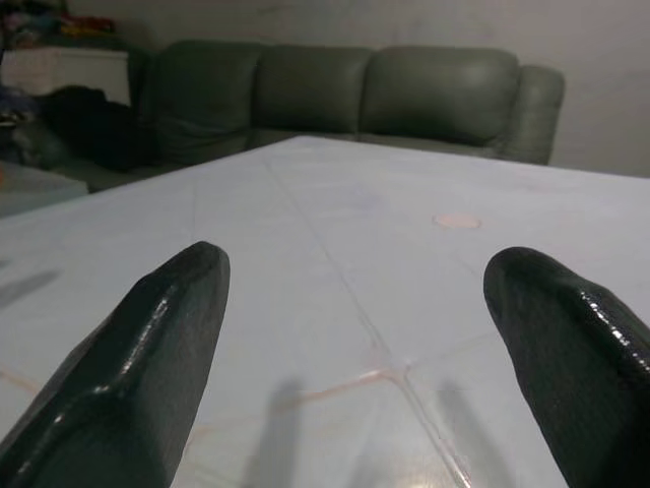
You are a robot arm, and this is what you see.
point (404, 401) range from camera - 20.1 cm.
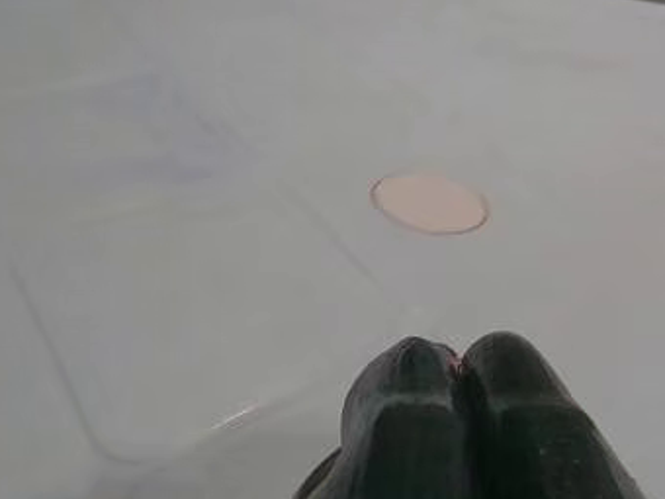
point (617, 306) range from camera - 28.0 cm.
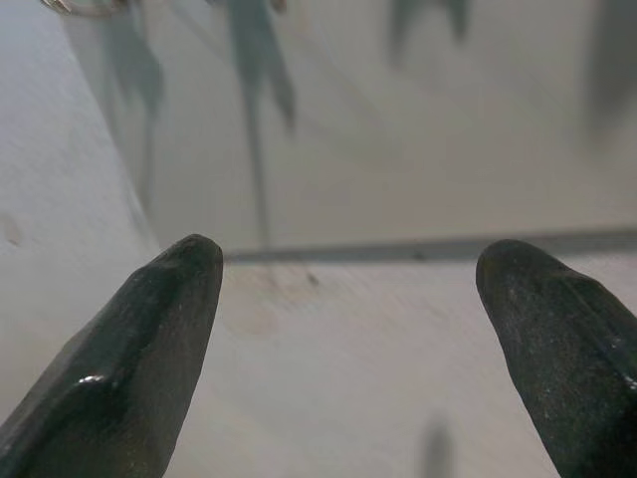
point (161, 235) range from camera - 20.7 cm.
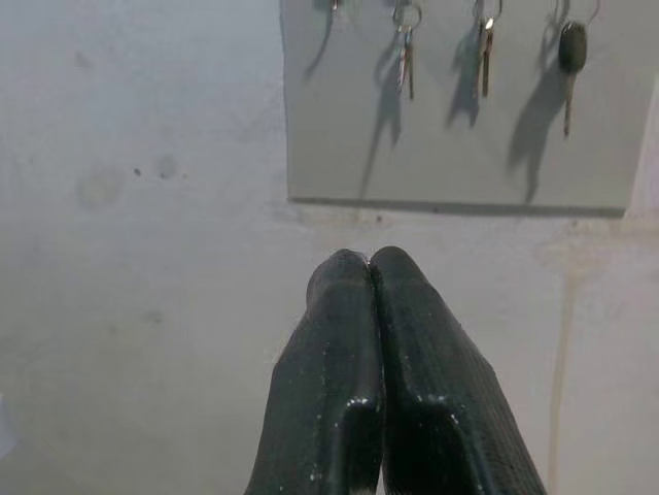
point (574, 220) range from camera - 37.0 cm.
